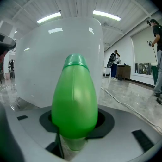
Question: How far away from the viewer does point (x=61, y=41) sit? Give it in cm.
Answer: approx. 19.2 centimeters

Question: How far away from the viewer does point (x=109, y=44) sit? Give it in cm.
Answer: approx. 329.7 centimeters

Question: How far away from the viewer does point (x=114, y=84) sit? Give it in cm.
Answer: approx. 118.7 centimeters

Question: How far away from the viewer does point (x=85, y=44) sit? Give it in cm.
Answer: approx. 19.9 centimeters

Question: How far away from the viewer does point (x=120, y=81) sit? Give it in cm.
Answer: approx. 168.6 centimeters

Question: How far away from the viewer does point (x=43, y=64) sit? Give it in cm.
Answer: approx. 20.9 centimeters

